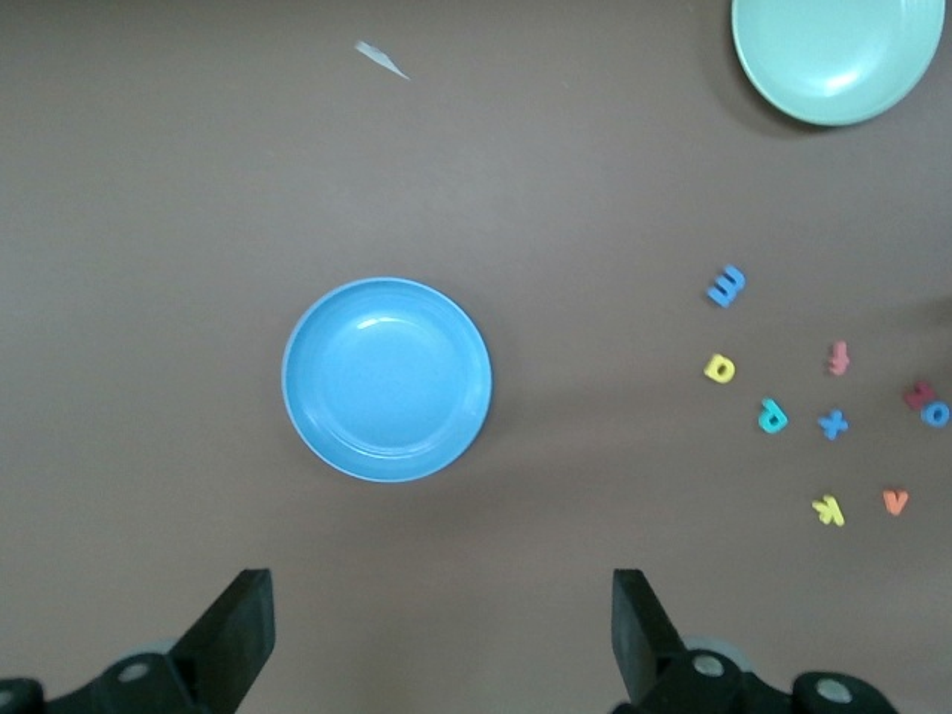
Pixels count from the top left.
Query: From the wrist camera's point of view, how high or low is the bare blue plate at (x=387, y=380) relative to the gripper's aim?
Result: 1.0 centimetres up
Query: Along the direction of approach, how far does the bare blue plate at (x=387, y=380) lie ahead of the tips?
Result: 40.7 centimetres
Query: Left or right: which way must the jaws travel to line up with the bare blue plate at (x=387, y=380)?
Result: left
